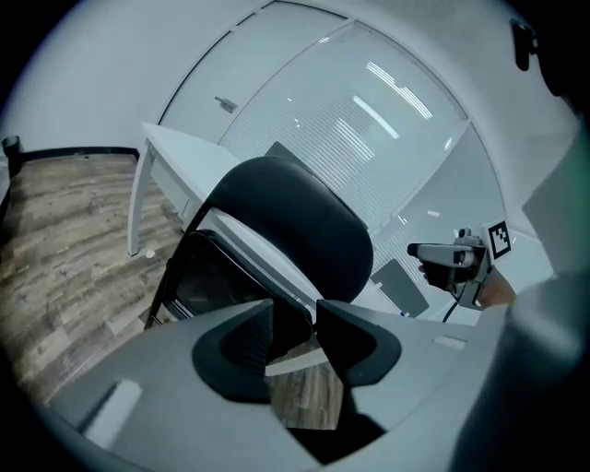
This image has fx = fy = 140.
Prompt: What distance is the spot at [209, 299] from the camera at in meters?
Response: About 0.334 m

Prompt: Seen from the camera, which is farther off, the spot at [266, 213] or the pale edge strip @ [298, 360]?
Response: The pale edge strip @ [298, 360]

Prompt: camera to the spot at [398, 192] distance pls
Give it in meters.
Response: About 0.746 m

Prompt: Between the spot at [242, 207] and the spot at [388, 307], which is nearer the lens?
Response: The spot at [242, 207]

Prompt: what depth is the spot at [330, 236] at
Give it in meters.
Response: About 0.301 m

Prompt: distance from camera to the spot at [403, 304] in meters?
Response: About 0.940 m

